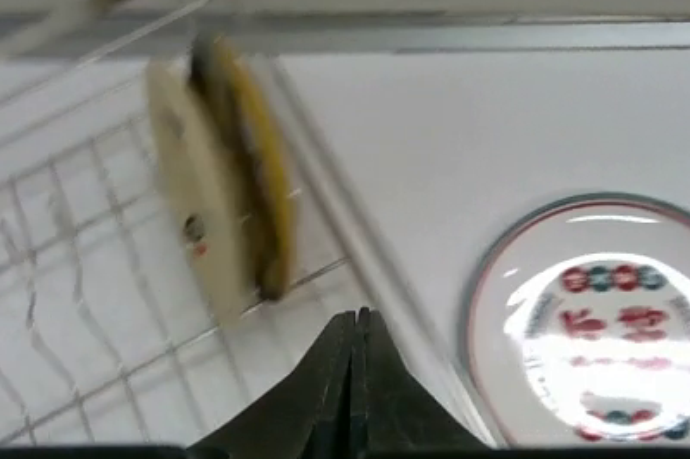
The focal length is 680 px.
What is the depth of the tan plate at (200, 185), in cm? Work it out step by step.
True size ≈ 13.0 cm
Edges: (155, 63), (245, 308)
Size in pixels = √((245 − 155)² + (308 − 63)²) = 261 px
Distance from the camera = focal length × true size / size in pixels = 680 × 13.0 / 261 = 33.9 cm
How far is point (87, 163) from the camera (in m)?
0.49
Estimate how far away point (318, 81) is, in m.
0.50
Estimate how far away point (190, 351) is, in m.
0.42
